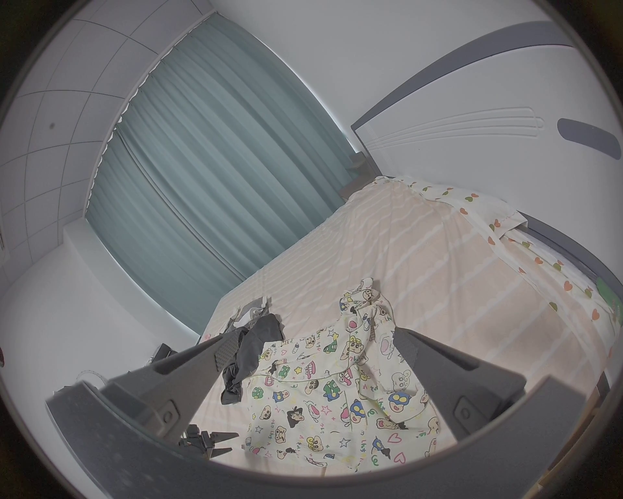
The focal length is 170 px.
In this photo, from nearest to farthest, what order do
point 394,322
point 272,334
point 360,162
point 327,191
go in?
1. point 394,322
2. point 272,334
3. point 360,162
4. point 327,191

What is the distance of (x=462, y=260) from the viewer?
0.296 meters

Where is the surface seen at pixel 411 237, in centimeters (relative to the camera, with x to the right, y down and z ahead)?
(27.6, -3.2, 42.0)

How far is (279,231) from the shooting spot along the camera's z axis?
163.6 centimetres

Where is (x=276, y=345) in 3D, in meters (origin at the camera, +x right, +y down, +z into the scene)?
(-0.129, 0.360, 0.571)

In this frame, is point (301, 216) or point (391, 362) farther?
point (301, 216)

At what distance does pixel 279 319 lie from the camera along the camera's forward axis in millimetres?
723

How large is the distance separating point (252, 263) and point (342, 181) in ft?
4.180

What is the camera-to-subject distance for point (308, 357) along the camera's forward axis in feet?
1.486

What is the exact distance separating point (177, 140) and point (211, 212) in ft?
2.632

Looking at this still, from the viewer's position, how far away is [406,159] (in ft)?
2.289

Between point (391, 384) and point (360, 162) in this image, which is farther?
point (360, 162)

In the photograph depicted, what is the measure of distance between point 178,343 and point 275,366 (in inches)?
102.61

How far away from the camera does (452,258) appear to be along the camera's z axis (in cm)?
31.3

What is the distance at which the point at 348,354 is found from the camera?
0.373 m

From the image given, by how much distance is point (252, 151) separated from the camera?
4.250 feet

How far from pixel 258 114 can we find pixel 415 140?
51.38 inches

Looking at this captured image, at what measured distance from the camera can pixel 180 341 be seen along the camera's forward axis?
198.1 cm

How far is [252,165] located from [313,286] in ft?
3.978

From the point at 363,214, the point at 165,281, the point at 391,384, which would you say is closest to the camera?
the point at 391,384

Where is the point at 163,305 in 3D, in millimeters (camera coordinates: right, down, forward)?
(-2298, 870, 1995)

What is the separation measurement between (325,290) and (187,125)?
1843 mm
